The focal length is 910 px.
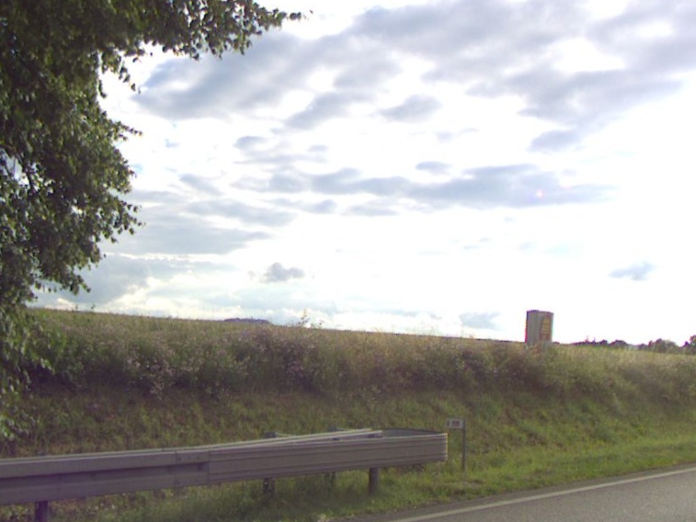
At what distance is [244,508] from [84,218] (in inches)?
156

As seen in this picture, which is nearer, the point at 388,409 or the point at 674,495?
the point at 674,495

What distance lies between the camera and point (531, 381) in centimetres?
2137

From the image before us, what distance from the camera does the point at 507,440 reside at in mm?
17648

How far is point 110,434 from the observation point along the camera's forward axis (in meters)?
11.4

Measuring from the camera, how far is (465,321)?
21904mm

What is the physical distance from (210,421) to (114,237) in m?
3.83

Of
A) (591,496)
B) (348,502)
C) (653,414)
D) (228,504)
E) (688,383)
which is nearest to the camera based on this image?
(228,504)

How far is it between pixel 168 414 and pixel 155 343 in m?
1.23

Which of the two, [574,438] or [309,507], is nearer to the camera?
[309,507]

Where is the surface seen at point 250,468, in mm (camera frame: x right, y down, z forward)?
(-900, 1852, 8397)

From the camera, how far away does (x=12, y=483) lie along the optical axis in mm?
6413

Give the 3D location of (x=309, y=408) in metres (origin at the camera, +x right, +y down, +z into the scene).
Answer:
(-0.64, 2.32, 14.97)

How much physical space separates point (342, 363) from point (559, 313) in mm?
9030

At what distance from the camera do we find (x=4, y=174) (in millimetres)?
9795

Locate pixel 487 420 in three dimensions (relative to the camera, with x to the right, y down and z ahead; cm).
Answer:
(261, 296, 1823)

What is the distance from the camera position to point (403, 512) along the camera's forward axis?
29.2 feet

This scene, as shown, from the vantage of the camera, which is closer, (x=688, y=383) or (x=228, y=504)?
(x=228, y=504)

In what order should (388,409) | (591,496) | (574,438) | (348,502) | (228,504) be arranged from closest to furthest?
(228,504)
(348,502)
(591,496)
(388,409)
(574,438)

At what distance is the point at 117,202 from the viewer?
1063cm

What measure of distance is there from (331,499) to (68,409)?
3.97 metres

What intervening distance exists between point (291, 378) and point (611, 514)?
7034 mm

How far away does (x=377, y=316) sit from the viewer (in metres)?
19.0
